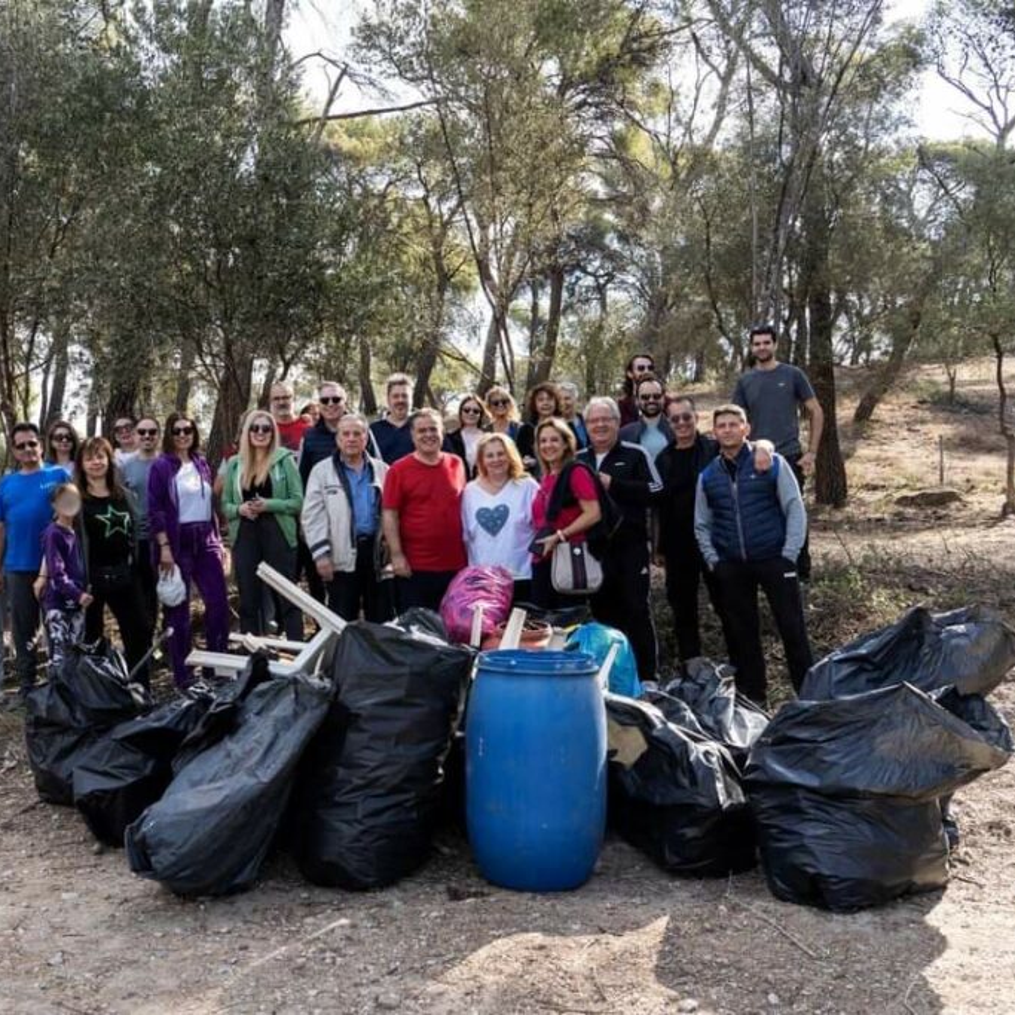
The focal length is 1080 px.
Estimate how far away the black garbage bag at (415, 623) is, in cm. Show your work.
Endpoints: (390, 624), (447, 636)
Actual span ≈ 26.3 cm
Apparent span = √((447 − 390)² + (636 − 624)²) = 58 px
Depth = focal length × actual span / apparent span = 1080 × 26.3 / 58 = 489.7 cm
